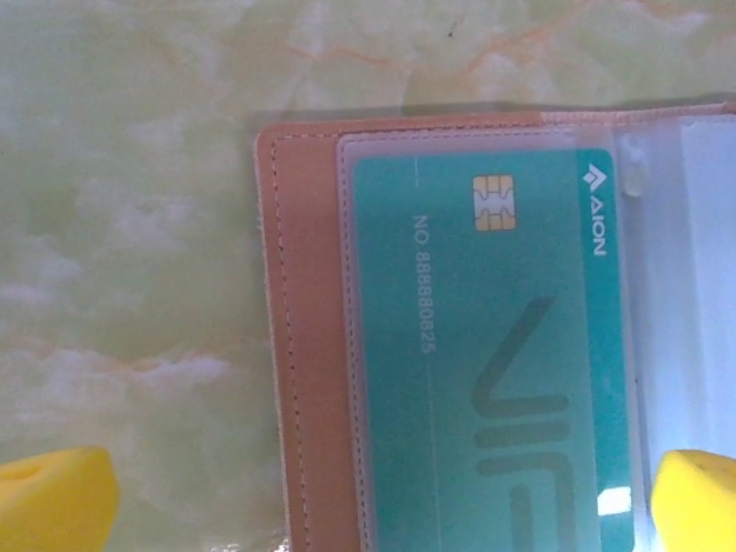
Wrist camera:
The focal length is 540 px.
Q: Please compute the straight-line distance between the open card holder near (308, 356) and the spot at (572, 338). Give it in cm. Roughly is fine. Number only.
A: 5
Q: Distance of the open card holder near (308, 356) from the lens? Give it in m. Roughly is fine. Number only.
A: 0.11
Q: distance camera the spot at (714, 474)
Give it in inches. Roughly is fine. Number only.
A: 3
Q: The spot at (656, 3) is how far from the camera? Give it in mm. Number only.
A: 122
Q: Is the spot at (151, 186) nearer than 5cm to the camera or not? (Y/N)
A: N
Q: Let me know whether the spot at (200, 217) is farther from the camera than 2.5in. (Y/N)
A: Y
